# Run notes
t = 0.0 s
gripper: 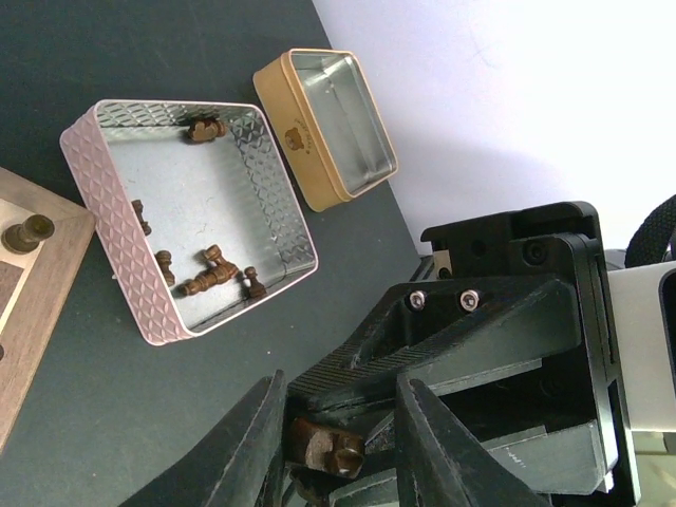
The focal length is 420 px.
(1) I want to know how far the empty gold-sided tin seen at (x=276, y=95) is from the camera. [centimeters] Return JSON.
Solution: {"value_cm": 46.9}
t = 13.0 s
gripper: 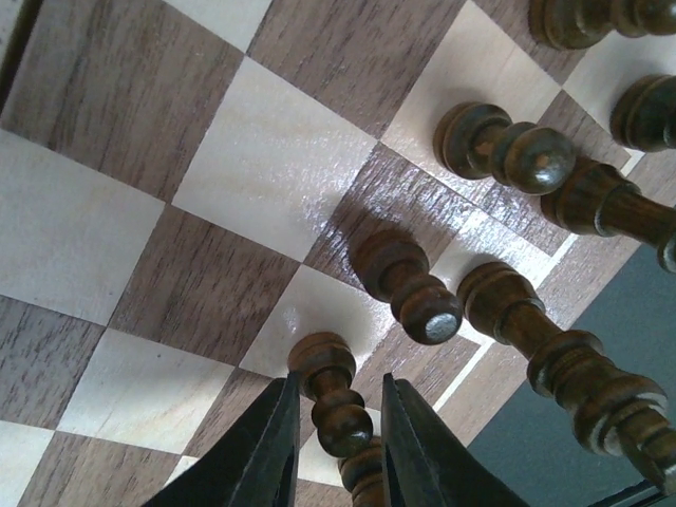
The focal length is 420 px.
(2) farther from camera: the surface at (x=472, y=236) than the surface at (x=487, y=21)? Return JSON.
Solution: {"value": true}
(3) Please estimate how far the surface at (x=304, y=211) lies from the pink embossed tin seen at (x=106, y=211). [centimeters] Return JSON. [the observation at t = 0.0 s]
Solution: {"value_cm": 25.2}
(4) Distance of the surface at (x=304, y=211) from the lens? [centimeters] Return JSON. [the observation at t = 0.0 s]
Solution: {"value_cm": 50.3}
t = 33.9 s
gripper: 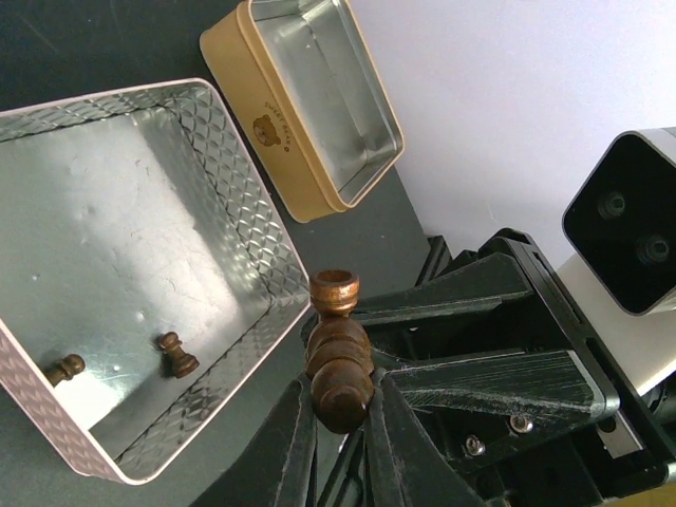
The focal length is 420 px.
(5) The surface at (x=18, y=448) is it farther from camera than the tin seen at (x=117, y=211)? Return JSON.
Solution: {"value": false}
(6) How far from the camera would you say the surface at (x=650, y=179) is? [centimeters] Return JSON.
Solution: {"value_cm": 11.1}
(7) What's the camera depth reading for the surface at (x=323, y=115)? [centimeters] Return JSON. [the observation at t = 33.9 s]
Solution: {"value_cm": 45.6}
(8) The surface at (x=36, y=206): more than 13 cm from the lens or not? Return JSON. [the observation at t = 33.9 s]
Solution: {"value": true}
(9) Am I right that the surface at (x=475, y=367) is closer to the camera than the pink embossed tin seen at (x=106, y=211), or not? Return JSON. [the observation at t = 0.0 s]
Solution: {"value": true}
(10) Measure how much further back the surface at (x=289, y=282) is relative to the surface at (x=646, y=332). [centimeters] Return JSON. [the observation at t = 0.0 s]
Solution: {"value_cm": 26.0}
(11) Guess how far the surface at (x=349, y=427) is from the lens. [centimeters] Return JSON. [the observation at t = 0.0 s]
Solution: {"value_cm": 8.9}
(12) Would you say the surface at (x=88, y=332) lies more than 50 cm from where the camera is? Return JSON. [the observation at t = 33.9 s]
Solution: {"value": false}
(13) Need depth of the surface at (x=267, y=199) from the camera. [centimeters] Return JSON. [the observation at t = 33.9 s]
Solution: {"value_cm": 29.2}
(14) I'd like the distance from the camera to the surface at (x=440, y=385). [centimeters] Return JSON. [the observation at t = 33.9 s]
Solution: {"value_cm": 11.3}
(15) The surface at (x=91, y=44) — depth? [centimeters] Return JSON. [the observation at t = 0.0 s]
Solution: {"value_cm": 32.4}
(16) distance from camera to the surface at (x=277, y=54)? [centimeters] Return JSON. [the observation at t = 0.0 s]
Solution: {"value_cm": 53.3}
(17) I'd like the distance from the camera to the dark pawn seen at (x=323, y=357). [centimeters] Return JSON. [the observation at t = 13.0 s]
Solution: {"value_cm": 9.5}
